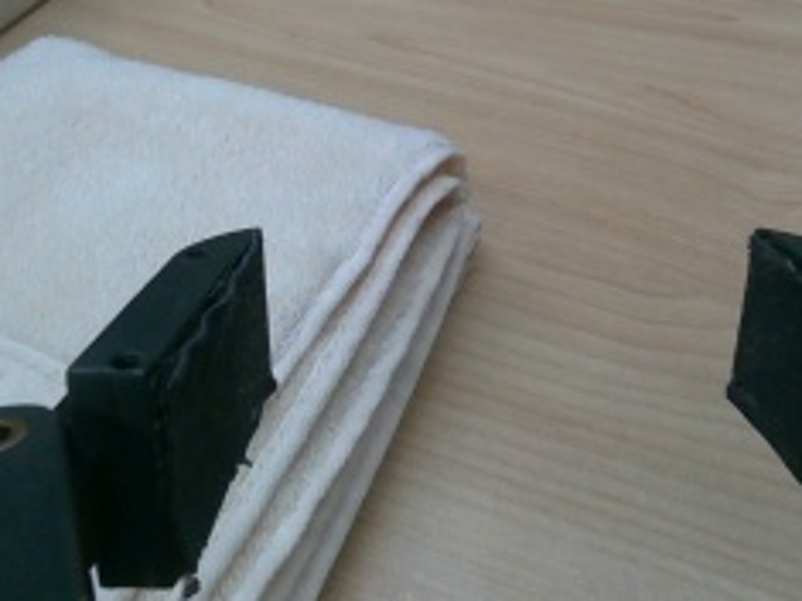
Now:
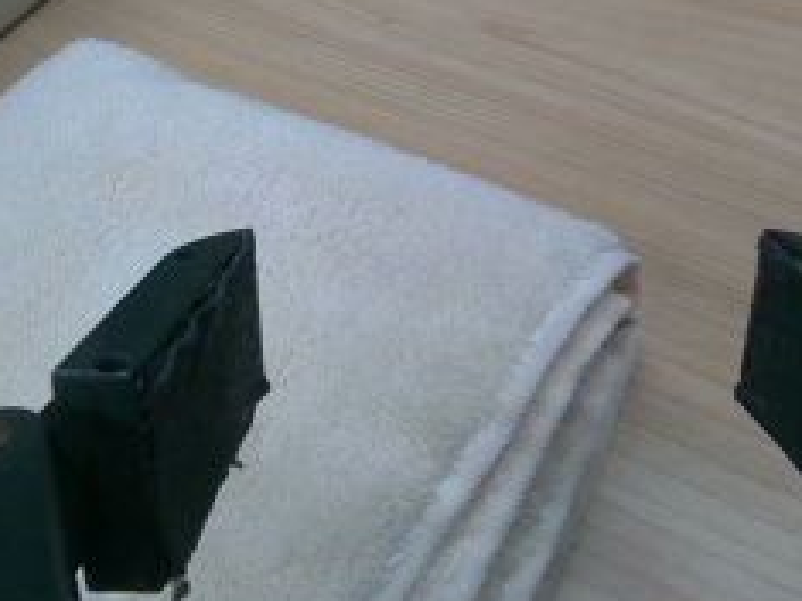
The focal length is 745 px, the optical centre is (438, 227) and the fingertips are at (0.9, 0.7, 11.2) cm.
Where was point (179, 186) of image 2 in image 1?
[125, 124]
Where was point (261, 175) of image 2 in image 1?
[188, 115]
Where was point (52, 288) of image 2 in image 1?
[29, 196]
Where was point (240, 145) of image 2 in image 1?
[172, 96]
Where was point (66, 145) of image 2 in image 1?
[35, 102]
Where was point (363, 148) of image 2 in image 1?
[265, 95]
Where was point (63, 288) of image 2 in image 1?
[37, 195]
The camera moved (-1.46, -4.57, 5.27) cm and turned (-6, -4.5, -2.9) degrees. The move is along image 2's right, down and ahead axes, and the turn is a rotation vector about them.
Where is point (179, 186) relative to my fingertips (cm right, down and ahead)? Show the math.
In image 1: (125, 124)
Lens distortion: small
With the camera's turn undone = (125, 124) rotated by (6, 4.5, 2.9) degrees = (194, 33)
Disparity in y = 33 - 186 = -153 px
Pixels from centre = 33 - 227 = -194 px
Depth = (focal length * move down - pixels from centre * move ahead) / disparity = (745 * (-4.57) - (-194) * 5.27) / (-153) = (-3404.65 - (-1022.38)) / (-153) = -2382.27 / (-153) = 15.6 cm
Right of the camera = (x - centre x) * depth / focal length = (179 - 438) * 15.6 / 745 = -5.4 cm
Down from the camera = (y - centre y) * depth / focal length = (186 - 227) * 15.6 / 745 = -0.9 cm
From the fingertips = (right, down, depth) - fingertips = (-5.4, -0.9, 15.6) - (0.9, 0.7, 11.2) = (-6.3, -1.6, 4.4) cm
Between the fingers? no
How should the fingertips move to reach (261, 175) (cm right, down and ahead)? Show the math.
In image 1: (188, 115)
Lens distortion: small
With the camera's turn undone = (188, 115) rotated by (6, 4.5, 2.9) degrees = (255, 26)
Disparity in y = 26 - 175 = -149 px
Pixels from centre = 26 - 227 = -201 px
Depth = (focal length * move down - pixels from centre * move ahead) / disparity = (745 * (-4.57) - (-201) * 5.27) / (-149) = (-3404.65 - (-1059.27)) / (-149) = -2345.38 / (-149) = 15.7 cm
Right of the camera = (x - centre x) * depth / focal length = (261 - 438) * 15.7 / 745 = -3.7 cm
Down from the camera = (y - centre y) * depth / focal length = (175 - 227) * 15.7 / 745 = -1.1 cm
From the fingertips = (right, down, depth) - fingertips = (-3.7, -1.1, 15.7) - (0.9, 0.7, 11.2) = (-4.6, -1.8, 4.5) cm
Between the fingers? no
